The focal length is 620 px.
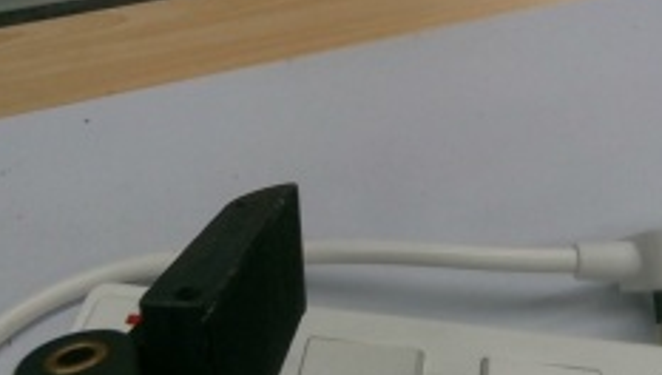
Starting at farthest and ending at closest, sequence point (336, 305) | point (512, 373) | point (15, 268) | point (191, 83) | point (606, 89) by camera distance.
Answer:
point (191, 83), point (606, 89), point (15, 268), point (336, 305), point (512, 373)

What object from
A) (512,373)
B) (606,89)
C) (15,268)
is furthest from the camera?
(606,89)

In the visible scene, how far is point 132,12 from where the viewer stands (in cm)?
33.7

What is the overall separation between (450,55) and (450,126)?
43 mm

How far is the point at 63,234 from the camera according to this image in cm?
22.2

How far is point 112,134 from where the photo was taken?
0.820 ft

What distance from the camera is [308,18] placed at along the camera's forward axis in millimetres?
321

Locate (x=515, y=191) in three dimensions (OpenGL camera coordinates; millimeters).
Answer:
(65, -2, -211)

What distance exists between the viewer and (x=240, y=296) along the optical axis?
0.080 meters

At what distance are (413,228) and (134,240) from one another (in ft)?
0.303

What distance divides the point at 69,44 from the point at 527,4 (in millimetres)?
230

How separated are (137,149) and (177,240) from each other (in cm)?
4.8

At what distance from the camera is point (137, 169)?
237 millimetres

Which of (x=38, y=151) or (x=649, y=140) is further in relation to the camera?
(x=38, y=151)

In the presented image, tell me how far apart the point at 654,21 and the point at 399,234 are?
0.164m

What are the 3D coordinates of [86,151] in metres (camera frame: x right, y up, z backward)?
(-0.089, 0.013, -0.246)

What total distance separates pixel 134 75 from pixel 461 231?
0.181 meters

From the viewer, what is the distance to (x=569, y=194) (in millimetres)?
207

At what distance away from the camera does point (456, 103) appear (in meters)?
0.241

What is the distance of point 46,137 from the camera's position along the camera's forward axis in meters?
0.253

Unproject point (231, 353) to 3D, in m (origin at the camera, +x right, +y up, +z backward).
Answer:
(-0.012, -0.020, -0.078)

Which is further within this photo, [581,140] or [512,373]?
[581,140]

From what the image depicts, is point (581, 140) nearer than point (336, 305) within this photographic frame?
No
